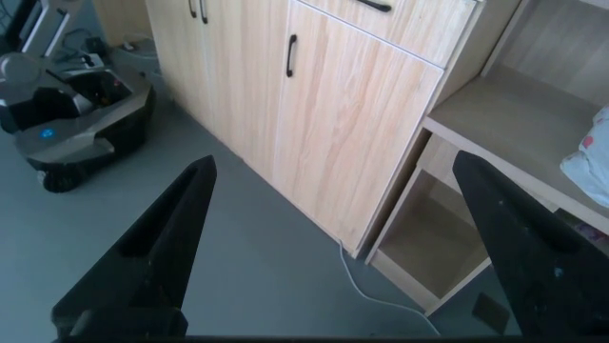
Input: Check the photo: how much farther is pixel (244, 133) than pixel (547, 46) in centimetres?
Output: 35.3 centimeters
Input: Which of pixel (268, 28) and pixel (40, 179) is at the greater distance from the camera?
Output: pixel (40, 179)
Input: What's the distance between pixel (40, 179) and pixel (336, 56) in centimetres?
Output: 101.2 centimeters
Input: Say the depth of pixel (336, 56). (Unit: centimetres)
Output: 71.5 centimeters
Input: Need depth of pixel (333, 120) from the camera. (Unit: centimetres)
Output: 80.8 centimeters
